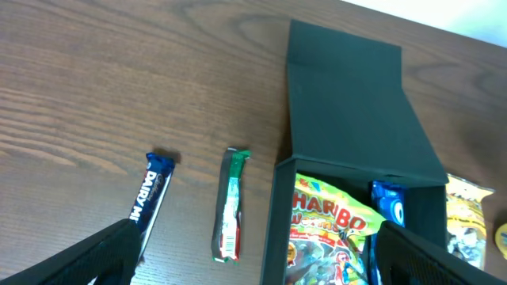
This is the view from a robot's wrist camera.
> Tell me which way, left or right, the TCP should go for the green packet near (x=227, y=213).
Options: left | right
left
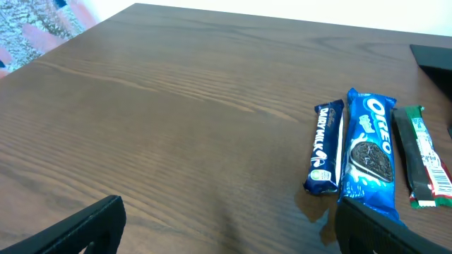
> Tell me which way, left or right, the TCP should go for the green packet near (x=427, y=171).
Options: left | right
right
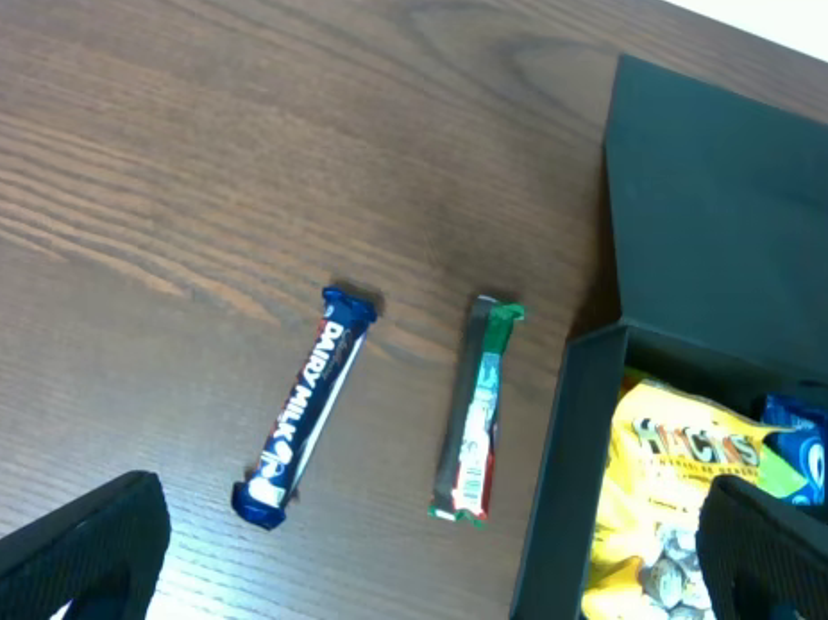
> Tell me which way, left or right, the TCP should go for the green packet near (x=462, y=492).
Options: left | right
right
